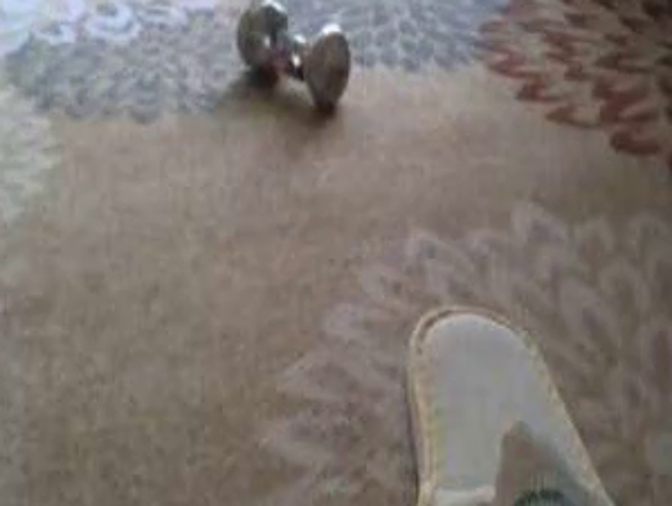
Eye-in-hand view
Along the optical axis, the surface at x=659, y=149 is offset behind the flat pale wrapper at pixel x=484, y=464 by 0.269 m.
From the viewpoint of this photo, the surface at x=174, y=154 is 0.603 m away.
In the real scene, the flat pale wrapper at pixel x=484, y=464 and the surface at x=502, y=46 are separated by 0.519 m, point to point.
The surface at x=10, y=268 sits 0.487 m from the camera.
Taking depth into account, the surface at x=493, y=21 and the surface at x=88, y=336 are 0.579 m apart.
